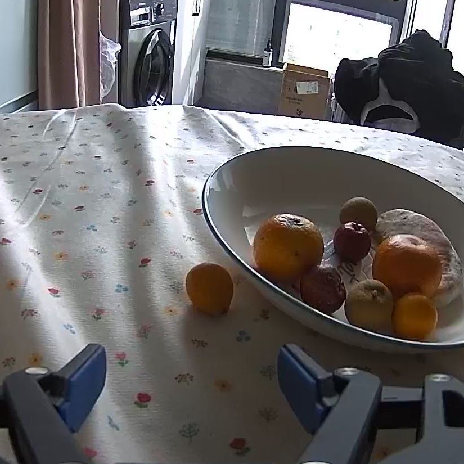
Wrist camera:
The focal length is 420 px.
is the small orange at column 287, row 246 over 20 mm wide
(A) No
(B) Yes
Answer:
(B)
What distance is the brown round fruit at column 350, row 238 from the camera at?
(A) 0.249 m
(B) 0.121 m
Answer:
(A)
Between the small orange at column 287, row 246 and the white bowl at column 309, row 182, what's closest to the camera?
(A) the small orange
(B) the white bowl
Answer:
(A)
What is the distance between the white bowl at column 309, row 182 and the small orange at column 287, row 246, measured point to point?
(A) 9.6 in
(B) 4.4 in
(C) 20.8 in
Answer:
(B)
